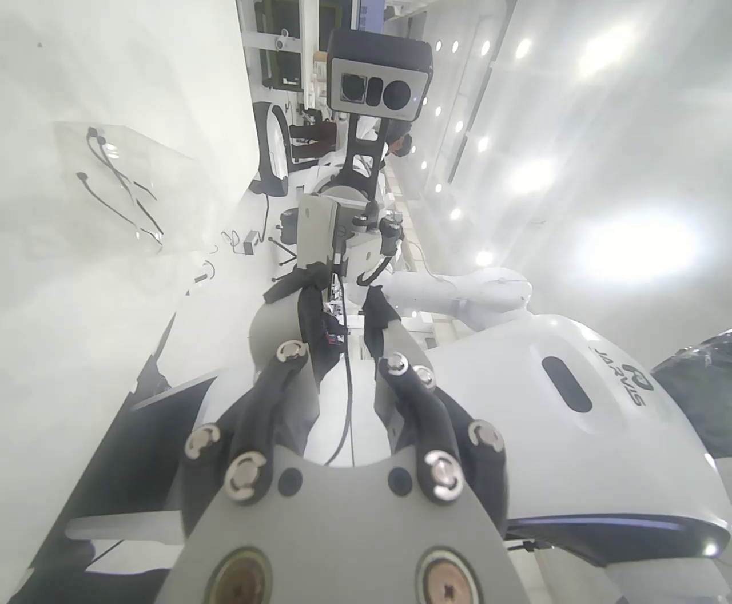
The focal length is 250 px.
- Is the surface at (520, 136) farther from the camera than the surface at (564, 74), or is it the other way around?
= surface at (520, 136)
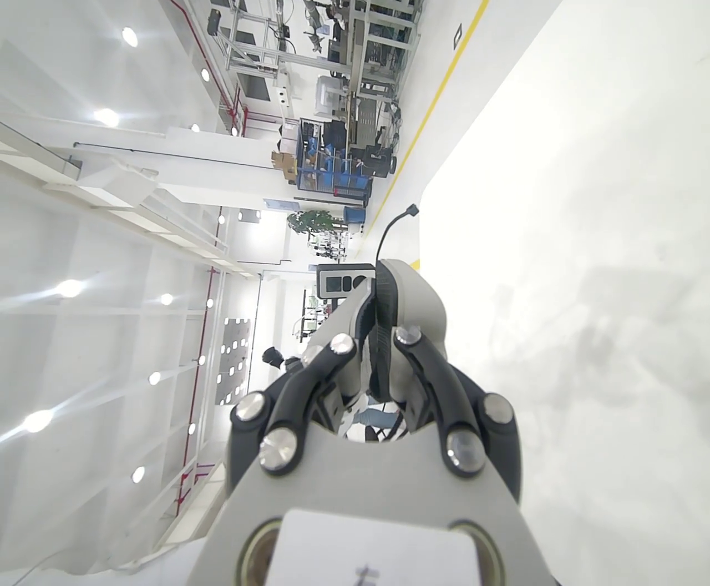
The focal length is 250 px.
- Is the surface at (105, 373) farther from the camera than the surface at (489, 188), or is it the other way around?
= surface at (105, 373)
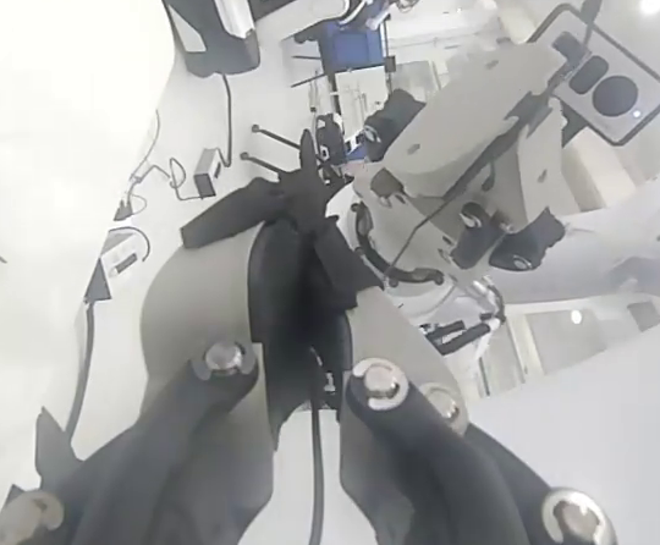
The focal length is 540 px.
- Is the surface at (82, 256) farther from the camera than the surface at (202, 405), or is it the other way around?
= surface at (82, 256)
